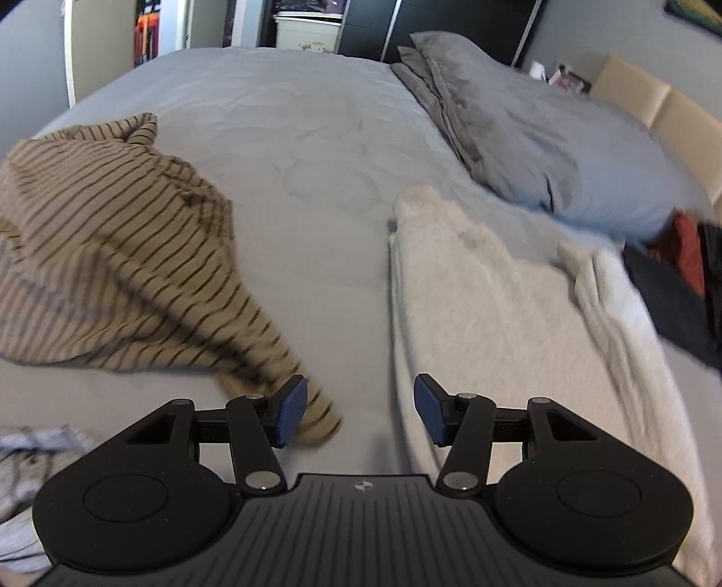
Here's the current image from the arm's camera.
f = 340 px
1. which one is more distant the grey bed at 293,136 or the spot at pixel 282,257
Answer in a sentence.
When the grey bed at 293,136 and the spot at pixel 282,257 are compared by camera distance, the farther is the grey bed at 293,136.
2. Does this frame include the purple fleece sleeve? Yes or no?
no
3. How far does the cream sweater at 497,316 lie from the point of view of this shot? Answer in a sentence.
From the lens, the cream sweater at 497,316 is about 277 mm away.
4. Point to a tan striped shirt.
113,253
